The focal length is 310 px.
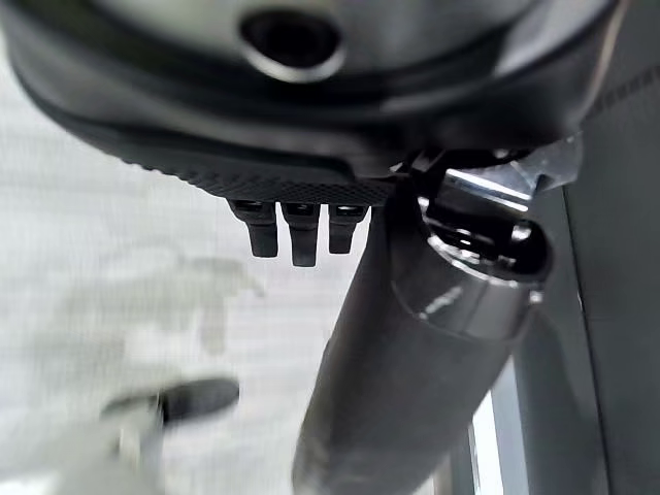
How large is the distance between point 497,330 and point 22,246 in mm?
660

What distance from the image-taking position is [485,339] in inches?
2.49

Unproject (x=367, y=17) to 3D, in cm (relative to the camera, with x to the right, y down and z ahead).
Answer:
(0.3, -3.2, 4.1)

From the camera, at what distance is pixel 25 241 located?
1.544ft

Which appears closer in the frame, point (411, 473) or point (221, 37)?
point (221, 37)

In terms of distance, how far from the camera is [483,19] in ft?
0.134

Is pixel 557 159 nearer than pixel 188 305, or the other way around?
pixel 557 159

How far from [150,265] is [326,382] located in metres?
0.533

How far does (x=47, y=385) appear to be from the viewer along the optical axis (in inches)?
17.94

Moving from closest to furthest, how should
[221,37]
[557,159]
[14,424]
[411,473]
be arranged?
[221,37] < [557,159] < [411,473] < [14,424]

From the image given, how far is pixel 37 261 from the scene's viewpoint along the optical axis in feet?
1.544

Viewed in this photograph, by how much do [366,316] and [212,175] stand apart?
0.047 m

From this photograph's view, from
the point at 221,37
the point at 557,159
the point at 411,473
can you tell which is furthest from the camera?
the point at 411,473

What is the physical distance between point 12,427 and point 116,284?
0.238 m

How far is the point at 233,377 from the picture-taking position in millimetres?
536

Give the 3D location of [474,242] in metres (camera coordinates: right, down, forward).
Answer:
(0.027, -0.003, 0.064)

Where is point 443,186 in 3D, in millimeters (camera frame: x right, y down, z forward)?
(20, -15, 63)

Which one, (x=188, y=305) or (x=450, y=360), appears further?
(x=188, y=305)

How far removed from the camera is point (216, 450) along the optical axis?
20.74 inches

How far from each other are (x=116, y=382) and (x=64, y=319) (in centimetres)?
12.2

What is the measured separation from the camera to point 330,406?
86 millimetres

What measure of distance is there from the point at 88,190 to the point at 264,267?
305 millimetres

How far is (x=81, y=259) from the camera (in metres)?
0.488
